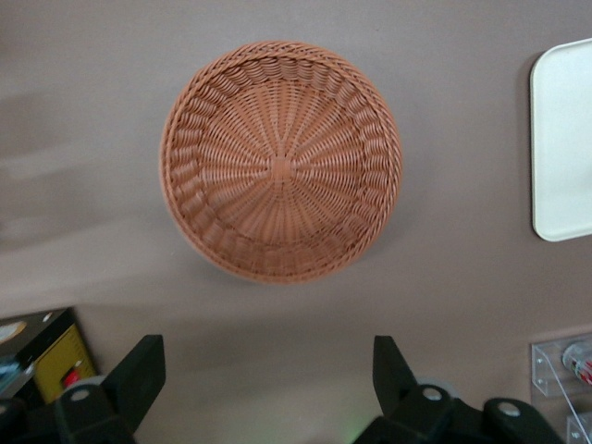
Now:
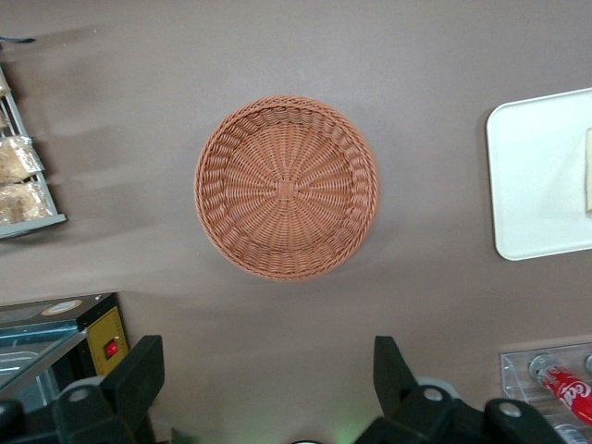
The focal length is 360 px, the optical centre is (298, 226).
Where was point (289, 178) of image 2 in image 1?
[285, 154]
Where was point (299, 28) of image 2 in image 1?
out of view
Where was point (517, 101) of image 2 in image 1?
[571, 41]
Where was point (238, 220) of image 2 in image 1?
[220, 210]
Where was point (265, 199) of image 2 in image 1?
[254, 182]
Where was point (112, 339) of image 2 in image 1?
[72, 368]
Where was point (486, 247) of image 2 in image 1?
[521, 226]
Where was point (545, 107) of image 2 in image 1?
out of view
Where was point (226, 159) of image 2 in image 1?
[199, 132]
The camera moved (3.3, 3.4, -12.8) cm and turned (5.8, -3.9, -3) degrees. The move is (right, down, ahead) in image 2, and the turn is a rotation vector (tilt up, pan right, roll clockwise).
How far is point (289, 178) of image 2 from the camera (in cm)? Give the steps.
Same point in image 1: (285, 154)
Lens distortion: small
Corrected for the turn = (285, 154) rotated by (-5.8, 3.9, 3) degrees = (312, 191)
Disparity in x = 312 - 289 = 23 px
Pixels from centre = 312 - 298 = 14 px
Depth = (focal length × move right - pixels from centre × move ahead) / disparity = (360 × 3.3 - 14 × (-12.8)) / 23 = (1188 - (-179.2)) / 23 = 1367.2 / 23 = 59.4 cm
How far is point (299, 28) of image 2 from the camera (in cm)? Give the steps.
Same point in image 1: out of view, so can't triangulate
Depth by eye ≈ 57.1 cm
